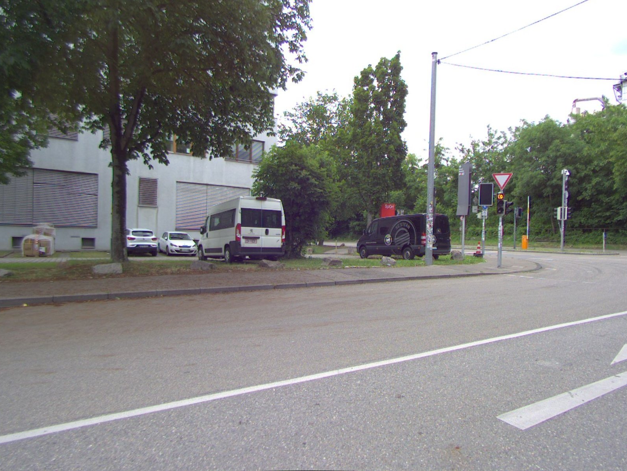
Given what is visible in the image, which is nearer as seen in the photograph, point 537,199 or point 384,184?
point 384,184

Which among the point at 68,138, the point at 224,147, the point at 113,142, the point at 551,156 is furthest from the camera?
the point at 551,156

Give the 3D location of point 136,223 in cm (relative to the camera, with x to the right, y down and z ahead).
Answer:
(-1232, -81, 2683)

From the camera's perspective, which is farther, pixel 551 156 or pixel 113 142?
pixel 551 156

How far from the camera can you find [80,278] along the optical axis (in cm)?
988

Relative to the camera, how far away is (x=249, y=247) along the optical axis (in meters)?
14.2

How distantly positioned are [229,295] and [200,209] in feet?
71.4

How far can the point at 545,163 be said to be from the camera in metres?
38.6

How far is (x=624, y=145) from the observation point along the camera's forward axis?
32193 millimetres

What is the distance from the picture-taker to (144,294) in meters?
8.58

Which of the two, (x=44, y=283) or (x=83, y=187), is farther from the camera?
(x=83, y=187)

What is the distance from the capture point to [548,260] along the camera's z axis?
2023 centimetres

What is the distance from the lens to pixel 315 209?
18.0 metres

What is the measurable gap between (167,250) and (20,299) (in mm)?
16667

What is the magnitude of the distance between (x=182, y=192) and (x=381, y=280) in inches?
821

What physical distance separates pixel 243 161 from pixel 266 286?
73.2 ft

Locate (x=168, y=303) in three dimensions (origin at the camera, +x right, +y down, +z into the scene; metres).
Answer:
(-2.96, 1.33, 7.82)

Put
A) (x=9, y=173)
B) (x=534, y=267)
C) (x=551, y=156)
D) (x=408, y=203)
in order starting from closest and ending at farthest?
(x=534, y=267)
(x=9, y=173)
(x=551, y=156)
(x=408, y=203)

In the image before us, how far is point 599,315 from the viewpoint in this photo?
7.18 meters

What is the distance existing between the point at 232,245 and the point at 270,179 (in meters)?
5.06

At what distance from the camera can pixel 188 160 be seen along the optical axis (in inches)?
1129

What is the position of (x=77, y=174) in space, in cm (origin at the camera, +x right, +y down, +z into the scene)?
(-1535, -381, 2499)

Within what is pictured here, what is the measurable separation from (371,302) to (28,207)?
2446cm
